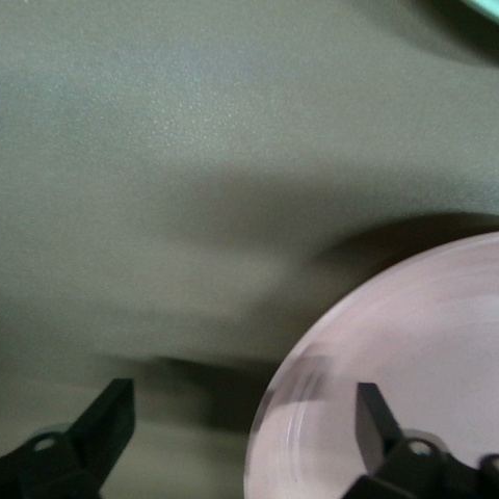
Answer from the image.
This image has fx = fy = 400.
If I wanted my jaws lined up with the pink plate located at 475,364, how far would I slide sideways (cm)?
9.2 to the right
